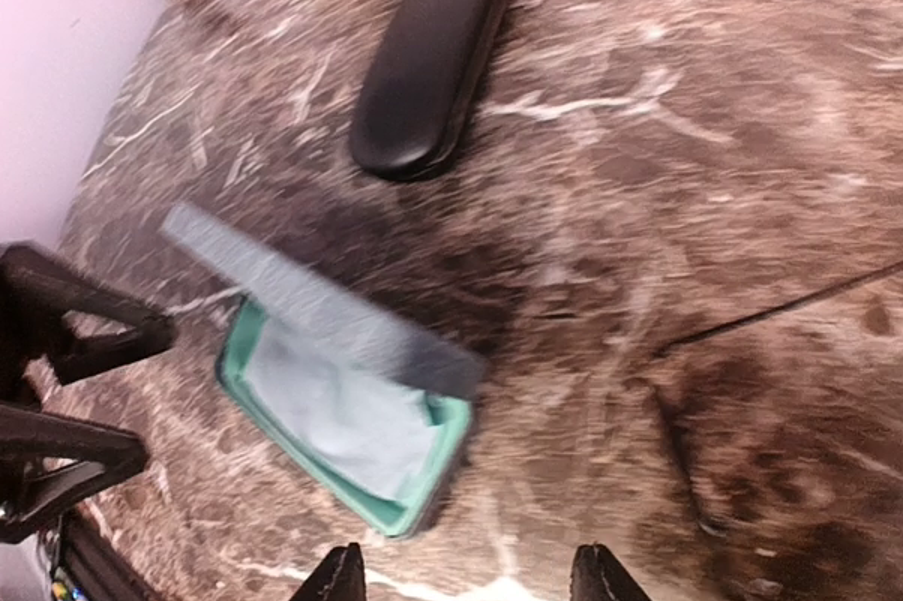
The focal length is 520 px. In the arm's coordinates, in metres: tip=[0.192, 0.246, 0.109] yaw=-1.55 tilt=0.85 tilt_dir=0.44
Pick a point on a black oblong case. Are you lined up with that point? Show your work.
Black oblong case: at (431, 57)
Going straight down, the gripper lands at: (581, 520)
Gap right in the image ≈ -0.051 m
Gap up in the image ≈ 0.213 m
Image right, in the arm's axes = (cos(yaw), sin(yaw)) = (cos(-1.55), sin(-1.55)) = (0.021, -1.000)
Image up, in the arm's axes = (-sin(yaw), cos(yaw)) = (1.000, 0.021)
Move = gap right × image right + gap up × image up = -0.051 × (0.021, -1.000) + 0.213 × (1.000, 0.021) = (0.212, 0.055) m
Target = tip + move = (0.192, 0.246) + (0.212, 0.055) = (0.404, 0.301) m
Distance to move = √(0.212² + 0.055²) = 0.219 m
Lined up (within 0.02 m)? 0.219 ≥ 0.02, so no
